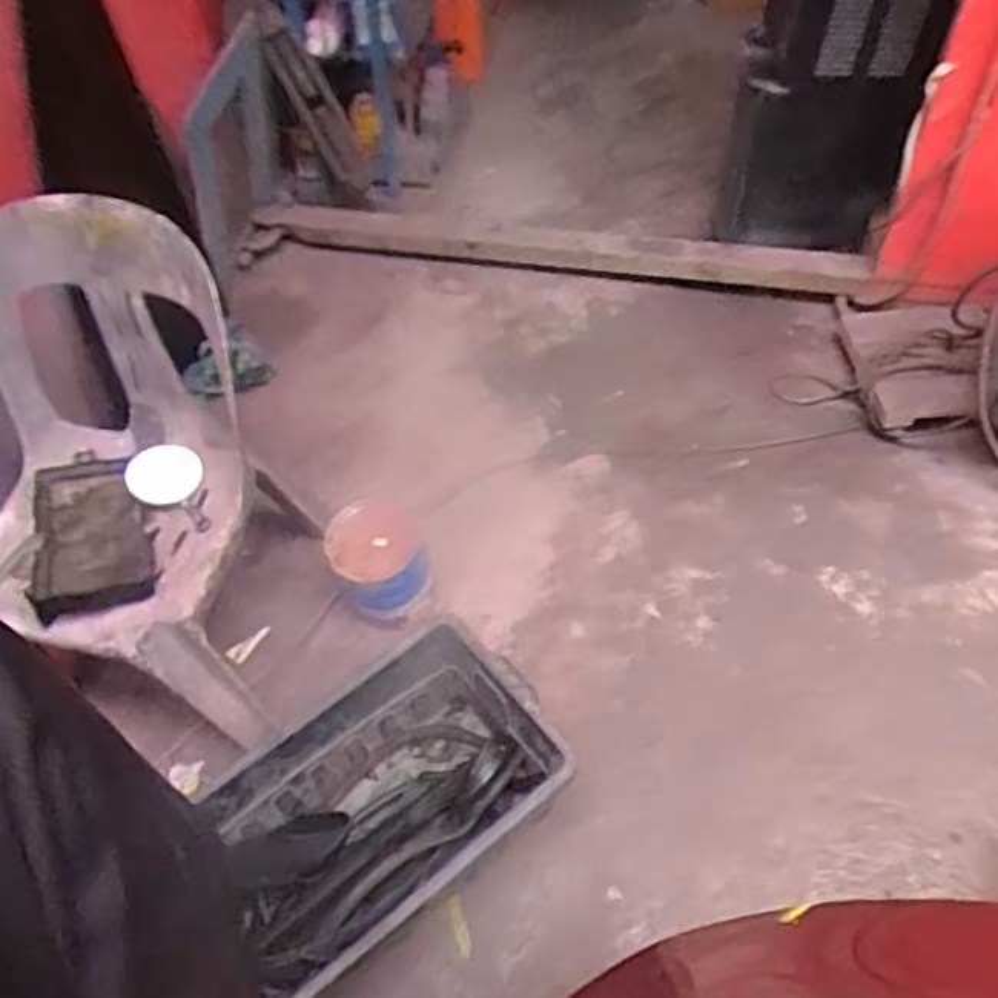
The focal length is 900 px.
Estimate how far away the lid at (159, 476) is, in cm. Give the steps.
Endpoints: (123, 476), (204, 476)
Actual size ≈ 12.1 cm
Apparent size = 204 − 123 = 81 px
Depth = focal length × actual size / apparent size = 900 × 12.1 / 81 = 134.4 cm
